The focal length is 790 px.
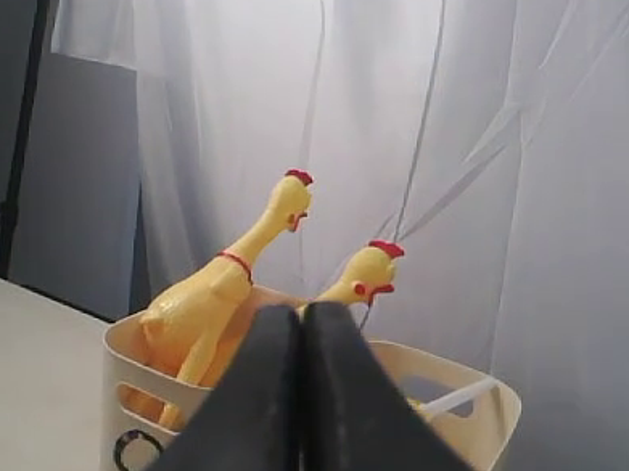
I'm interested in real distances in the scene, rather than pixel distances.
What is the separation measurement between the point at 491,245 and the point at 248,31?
18.59 inches

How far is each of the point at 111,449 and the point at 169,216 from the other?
0.644 meters

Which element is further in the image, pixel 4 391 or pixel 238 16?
pixel 238 16

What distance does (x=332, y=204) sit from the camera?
1111 mm

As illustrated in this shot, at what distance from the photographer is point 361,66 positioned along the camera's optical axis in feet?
3.426

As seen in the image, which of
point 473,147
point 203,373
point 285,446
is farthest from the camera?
point 473,147

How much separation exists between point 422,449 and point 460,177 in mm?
937

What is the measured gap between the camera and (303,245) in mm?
1150

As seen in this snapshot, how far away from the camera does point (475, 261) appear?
1.005 m

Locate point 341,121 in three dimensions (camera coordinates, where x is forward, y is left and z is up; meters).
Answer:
(1.077, -0.038, 0.156)

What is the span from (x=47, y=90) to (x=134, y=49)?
1.019 ft

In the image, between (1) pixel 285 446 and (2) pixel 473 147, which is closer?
(1) pixel 285 446

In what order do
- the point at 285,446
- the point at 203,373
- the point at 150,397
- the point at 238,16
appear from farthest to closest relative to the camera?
the point at 238,16 > the point at 203,373 > the point at 150,397 > the point at 285,446

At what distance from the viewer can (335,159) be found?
1095mm

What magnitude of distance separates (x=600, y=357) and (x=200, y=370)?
1.520ft

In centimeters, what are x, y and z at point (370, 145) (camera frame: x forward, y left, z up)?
(105.7, -7.6, 12.1)

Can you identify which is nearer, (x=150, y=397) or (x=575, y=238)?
(x=150, y=397)

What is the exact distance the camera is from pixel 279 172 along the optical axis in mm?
1160

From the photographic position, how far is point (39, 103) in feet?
5.152

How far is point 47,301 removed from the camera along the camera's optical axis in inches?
45.88

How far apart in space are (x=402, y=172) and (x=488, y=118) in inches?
5.39

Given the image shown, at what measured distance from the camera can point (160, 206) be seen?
1.371m

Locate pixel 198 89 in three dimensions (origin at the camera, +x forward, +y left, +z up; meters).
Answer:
(1.235, 0.184, 0.231)
